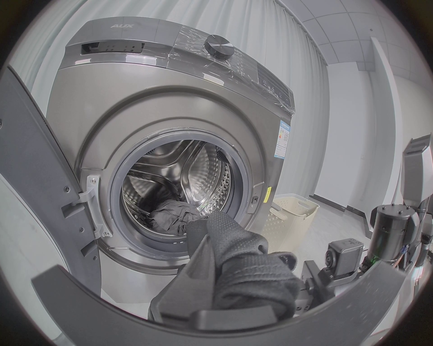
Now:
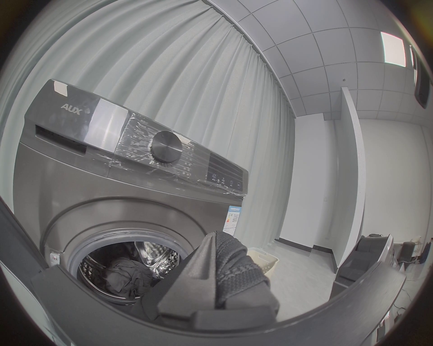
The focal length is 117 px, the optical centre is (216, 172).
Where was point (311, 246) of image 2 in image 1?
[345, 207]
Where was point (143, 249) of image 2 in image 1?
[189, 190]
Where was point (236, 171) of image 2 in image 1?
[282, 87]
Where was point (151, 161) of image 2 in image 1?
[208, 56]
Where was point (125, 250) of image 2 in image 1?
[170, 192]
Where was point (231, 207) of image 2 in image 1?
[281, 122]
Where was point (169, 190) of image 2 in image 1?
[227, 86]
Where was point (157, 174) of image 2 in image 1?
[214, 68]
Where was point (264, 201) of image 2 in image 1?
[301, 150]
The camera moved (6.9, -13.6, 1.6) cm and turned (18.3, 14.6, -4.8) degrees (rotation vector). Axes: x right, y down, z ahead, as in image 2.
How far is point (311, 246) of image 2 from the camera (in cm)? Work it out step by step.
Same point in image 1: (345, 207)
Lens distortion: too large to triangulate
Depth ~ 159.8 cm
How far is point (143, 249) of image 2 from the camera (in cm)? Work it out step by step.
Same point in image 1: (189, 190)
Lens distortion: too large to triangulate
Depth ~ 43.5 cm
